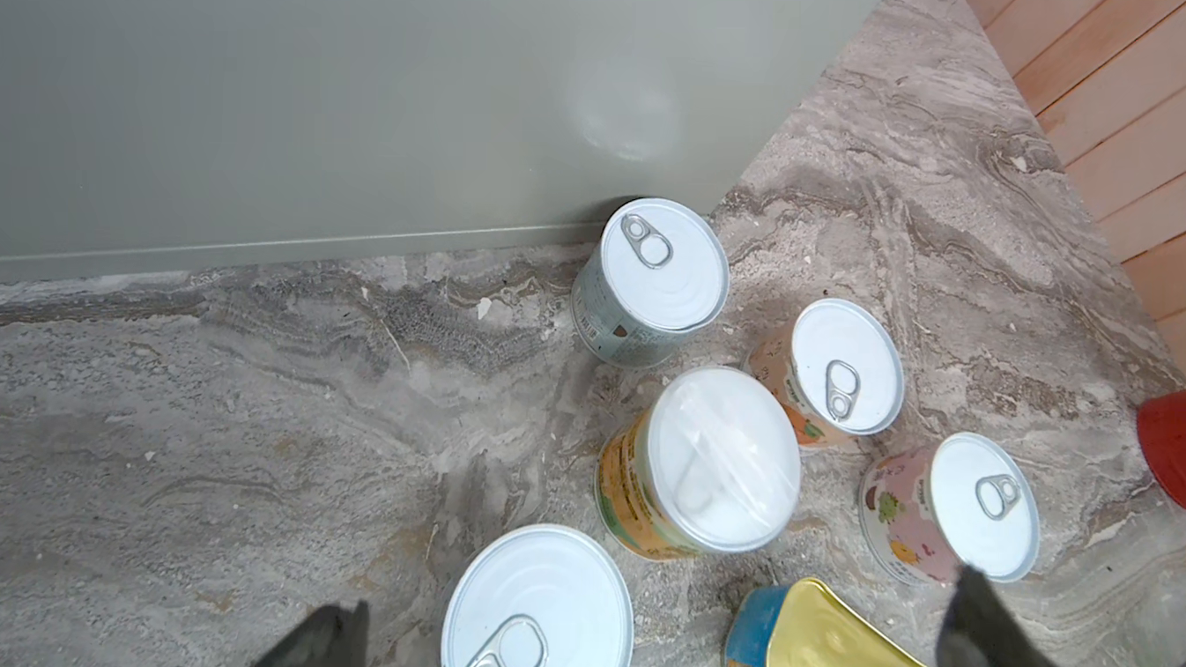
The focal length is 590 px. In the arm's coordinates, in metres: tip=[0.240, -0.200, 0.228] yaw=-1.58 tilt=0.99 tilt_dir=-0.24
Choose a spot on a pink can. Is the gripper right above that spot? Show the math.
Pink can: at (945, 501)
Going straight down, the gripper lands at: (498, 631)
Error right in the image: about 0.233 m
Error up in the image: about 0.056 m
Image right, in the arm's axes = (cos(yaw), sin(yaw)) = (cos(-1.58), sin(-1.58)) = (-0.009, -1.000)
Image up, in the arm's axes = (-sin(yaw), cos(yaw)) = (1.000, -0.009)
Move = error right * image right + error up * image up = 0.233 * (-0.009, -1.000) + 0.056 * (1.000, -0.009) = (0.054, -0.234) m
Target = tip + move = (0.240, -0.200) + (0.054, -0.234) = (0.294, -0.434) m
Distance to move = sqrt(0.054^2 + (-0.234)^2) = 0.240 m
Lined up (within 0.02 m)? 0.240 >= 0.02, so no
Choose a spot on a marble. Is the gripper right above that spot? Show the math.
Marble: at (128, 464)
Going straight down, the gripper lands at: (498, 631)
Error right in the image: about -0.157 m
Error up in the image: about 0.061 m
Image right, in the arm's axes = (cos(yaw), sin(yaw)) = (cos(-1.58), sin(-1.58)) = (-0.009, -1.000)
Image up, in the arm's axes = (-sin(yaw), cos(yaw)) = (1.000, -0.009)
Move = error right * image right + error up * image up = -0.157 * (-0.009, -1.000) + 0.061 * (1.000, -0.009) = (0.062, 0.156) m
Target = tip + move = (0.240, -0.200) + (0.062, 0.156) = (0.302, -0.044) m
Distance to move = sqrt(0.062^2 + 0.156^2) = 0.168 m
Lined up (within 0.02 m)? 0.168 >= 0.02, so no
